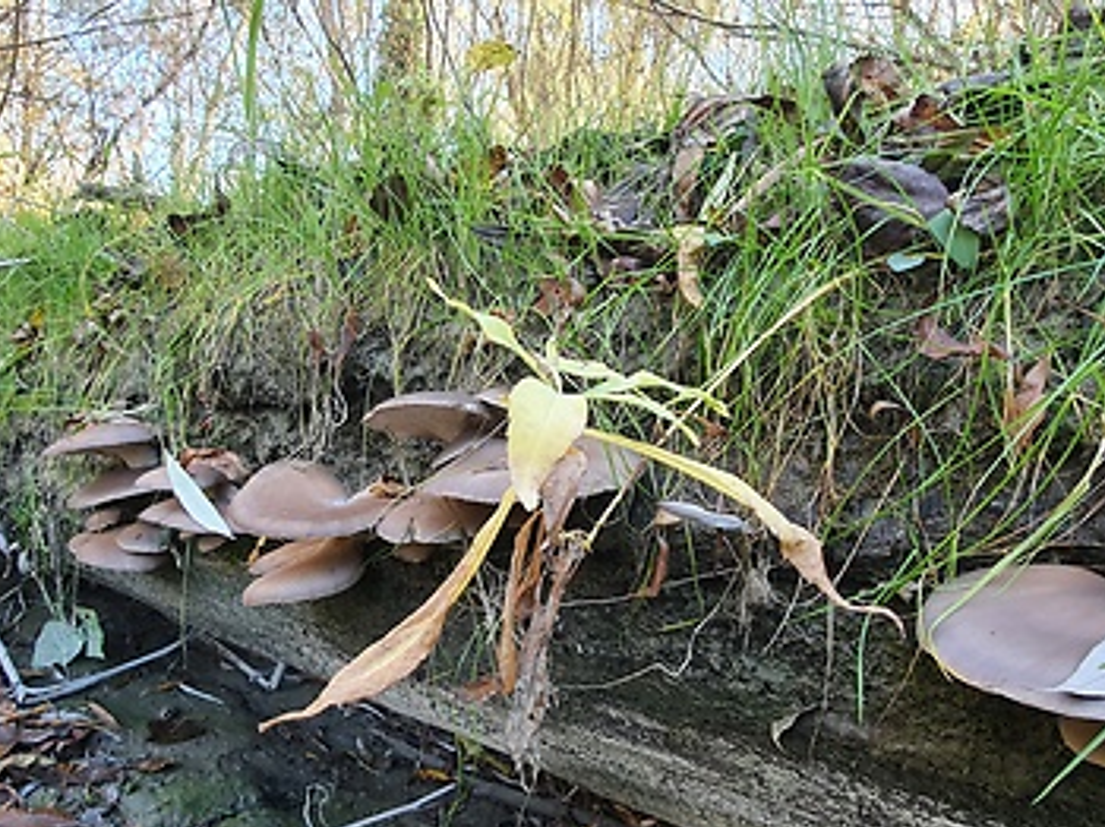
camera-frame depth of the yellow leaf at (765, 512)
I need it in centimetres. 34.1 centimetres.
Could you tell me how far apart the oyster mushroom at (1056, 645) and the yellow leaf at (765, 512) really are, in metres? Around 0.110 metres, point to point.
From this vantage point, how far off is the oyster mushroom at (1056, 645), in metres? 0.356 metres.
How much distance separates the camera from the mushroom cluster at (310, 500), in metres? Approximately 0.582 metres.
